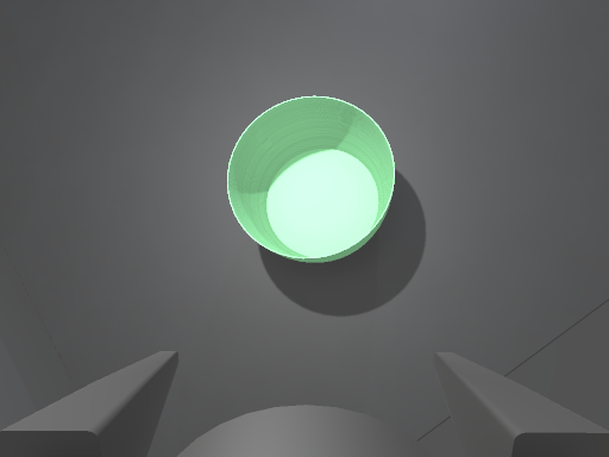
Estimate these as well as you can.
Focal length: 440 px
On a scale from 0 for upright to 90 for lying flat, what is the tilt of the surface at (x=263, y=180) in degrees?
14°
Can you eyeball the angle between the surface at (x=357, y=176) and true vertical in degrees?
90°
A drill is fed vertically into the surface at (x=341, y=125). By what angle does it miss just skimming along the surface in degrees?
7°
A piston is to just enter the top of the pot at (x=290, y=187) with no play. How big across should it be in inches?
7.0 in
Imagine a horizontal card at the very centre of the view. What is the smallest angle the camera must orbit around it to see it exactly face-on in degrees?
15°
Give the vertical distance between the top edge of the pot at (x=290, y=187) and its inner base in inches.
4.5 in
